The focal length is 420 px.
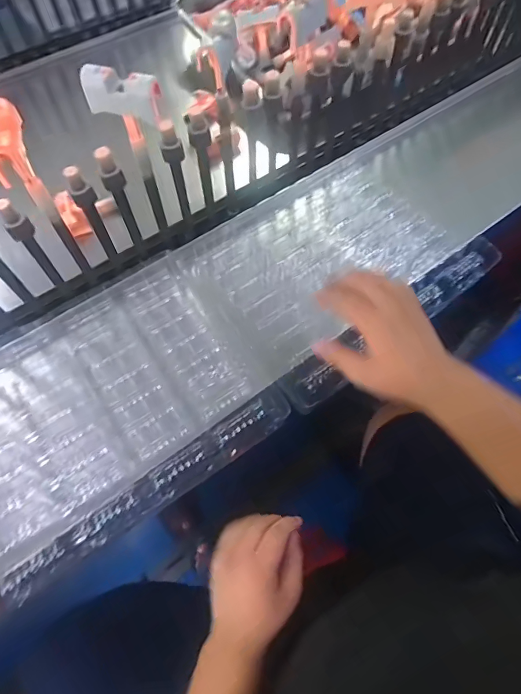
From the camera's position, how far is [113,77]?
39.8 centimetres

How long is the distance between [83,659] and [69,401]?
370 millimetres

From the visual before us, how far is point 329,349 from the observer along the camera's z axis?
427 millimetres

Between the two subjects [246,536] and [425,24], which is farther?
[425,24]

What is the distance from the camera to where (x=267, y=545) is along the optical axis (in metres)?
0.420

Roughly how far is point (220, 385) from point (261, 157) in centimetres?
33.1

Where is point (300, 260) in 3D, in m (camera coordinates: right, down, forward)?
(0.054, -0.119, 0.571)

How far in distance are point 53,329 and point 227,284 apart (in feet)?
0.761

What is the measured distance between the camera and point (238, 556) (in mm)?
418

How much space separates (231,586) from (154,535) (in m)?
0.882

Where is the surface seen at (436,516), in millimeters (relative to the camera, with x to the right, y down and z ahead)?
(265, 255, 627)

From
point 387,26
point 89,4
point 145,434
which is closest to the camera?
point 145,434

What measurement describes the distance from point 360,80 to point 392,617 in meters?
0.667

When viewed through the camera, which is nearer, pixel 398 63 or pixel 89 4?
pixel 398 63

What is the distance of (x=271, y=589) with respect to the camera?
399mm

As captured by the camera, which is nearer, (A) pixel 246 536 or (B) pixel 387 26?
(A) pixel 246 536

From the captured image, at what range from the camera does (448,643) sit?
37.4 cm

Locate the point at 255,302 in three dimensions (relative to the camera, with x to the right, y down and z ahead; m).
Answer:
(-0.006, -0.058, 0.541)

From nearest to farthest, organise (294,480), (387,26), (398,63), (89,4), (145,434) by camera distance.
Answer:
(145,434) < (387,26) < (398,63) < (294,480) < (89,4)

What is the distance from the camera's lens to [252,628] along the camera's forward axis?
386 mm

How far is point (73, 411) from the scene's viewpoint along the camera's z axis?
495mm

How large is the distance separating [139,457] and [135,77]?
37.6 centimetres

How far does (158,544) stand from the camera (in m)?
1.185
